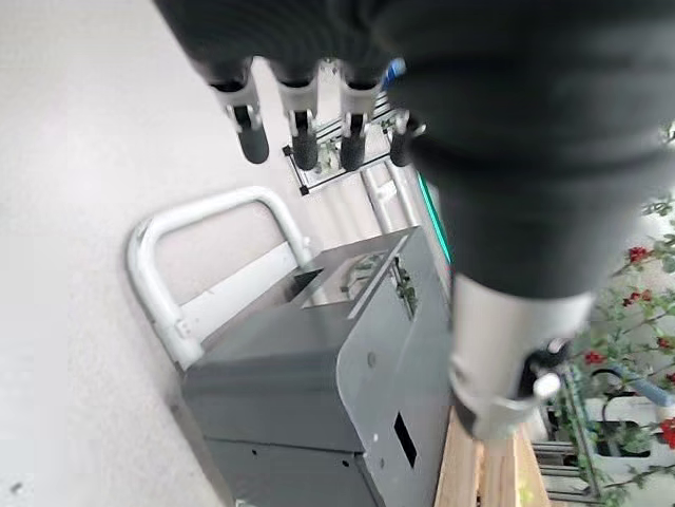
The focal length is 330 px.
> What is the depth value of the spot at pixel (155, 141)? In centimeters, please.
67.7 cm
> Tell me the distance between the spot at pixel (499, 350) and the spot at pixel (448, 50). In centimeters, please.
5.7 cm
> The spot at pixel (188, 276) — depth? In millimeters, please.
665 mm
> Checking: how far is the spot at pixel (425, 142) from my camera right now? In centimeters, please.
6.6 cm
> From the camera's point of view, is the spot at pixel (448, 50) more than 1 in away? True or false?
true
